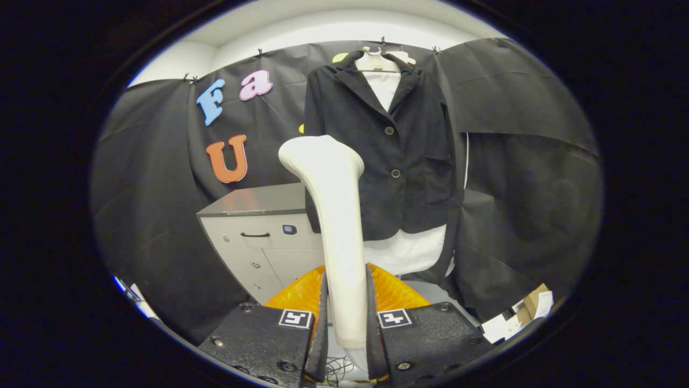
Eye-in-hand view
Question: If you measured from the camera, how much farther would the spot at column 281, row 110 be than the spot at column 258, row 274 (cm)? Use a full sentence.
Answer: The spot at column 281, row 110 is farther from the camera than the spot at column 258, row 274 by 19.1cm.

Question: What depth does the camera see the spot at column 230, row 261 at (cm)? Use a full sentence.
Answer: The distance between the lens and the spot at column 230, row 261 is 53.9cm.

Question: Tell me the distance from the viewpoint to the spot at column 415, row 200. In cm, please. Use a full sentence.
Answer: Relative to the camera, the spot at column 415, row 200 sits at a depth of 44.9cm.

Question: Relative to the camera, is the spot at column 303, row 91 nearer than the spot at column 434, row 158?
Answer: No

Question: Distance, the spot at column 281, row 110 to the spot at column 434, row 158 (cm)? Use a full sentence.
Answer: The distance from the spot at column 281, row 110 to the spot at column 434, row 158 is 78.5cm.

